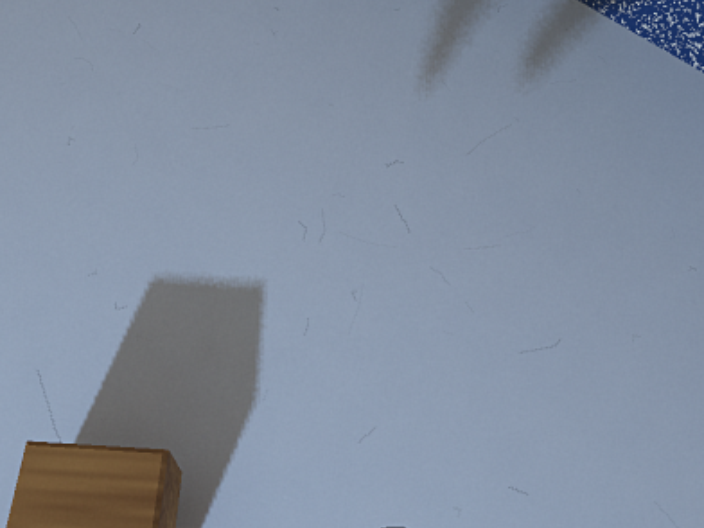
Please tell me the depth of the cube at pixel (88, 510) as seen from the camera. 16.0 cm
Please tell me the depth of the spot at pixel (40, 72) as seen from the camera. 27.4 cm
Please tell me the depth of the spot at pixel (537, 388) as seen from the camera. 23.7 cm
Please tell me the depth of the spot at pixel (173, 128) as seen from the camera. 26.9 cm
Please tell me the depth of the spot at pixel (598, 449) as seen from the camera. 23.0 cm
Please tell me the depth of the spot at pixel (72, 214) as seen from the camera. 24.3 cm
